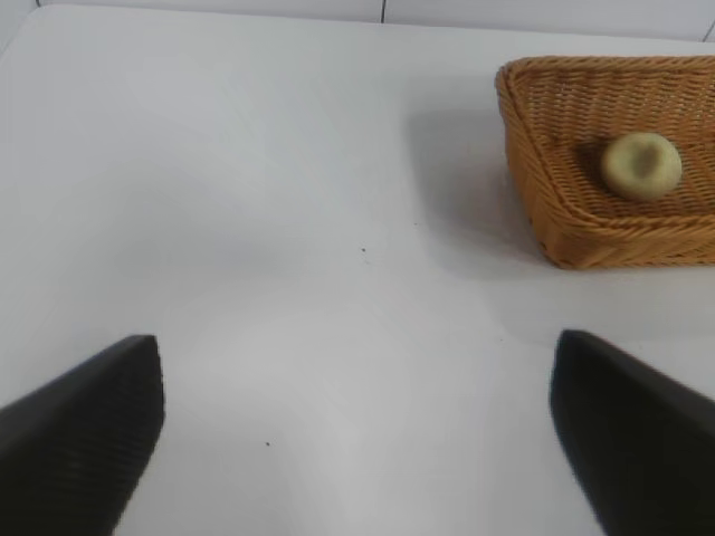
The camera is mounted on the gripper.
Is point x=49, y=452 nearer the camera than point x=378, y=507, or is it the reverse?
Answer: Point x=49, y=452.
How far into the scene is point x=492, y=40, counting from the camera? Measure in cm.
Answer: 65.4 cm.
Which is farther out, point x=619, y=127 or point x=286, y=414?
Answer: Point x=619, y=127.
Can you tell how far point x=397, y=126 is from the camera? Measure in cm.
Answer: 55.3 cm.
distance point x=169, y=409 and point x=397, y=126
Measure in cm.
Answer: 32.6 cm.
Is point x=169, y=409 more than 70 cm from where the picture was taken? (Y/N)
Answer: N.
